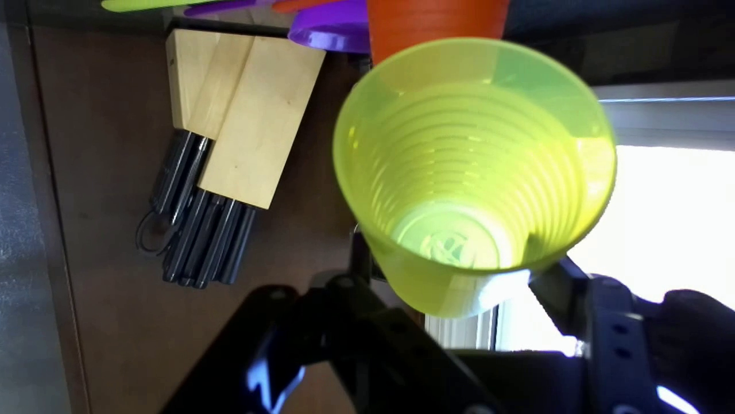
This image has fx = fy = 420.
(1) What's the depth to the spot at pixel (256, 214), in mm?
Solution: 572 mm
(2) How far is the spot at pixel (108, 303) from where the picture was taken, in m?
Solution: 0.604 m
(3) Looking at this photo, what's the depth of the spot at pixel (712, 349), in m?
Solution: 0.102 m
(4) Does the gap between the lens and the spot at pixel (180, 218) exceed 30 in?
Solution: No
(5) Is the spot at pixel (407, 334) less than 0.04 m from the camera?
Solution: No
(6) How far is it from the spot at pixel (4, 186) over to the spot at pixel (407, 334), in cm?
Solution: 63.9 cm
